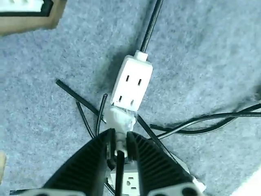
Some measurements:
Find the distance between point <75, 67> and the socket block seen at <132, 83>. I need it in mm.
Close to 62 millimetres.

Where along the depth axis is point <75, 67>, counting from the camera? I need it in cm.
That's 18.5 centimetres.

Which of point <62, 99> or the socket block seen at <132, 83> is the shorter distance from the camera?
Closer: the socket block seen at <132, 83>

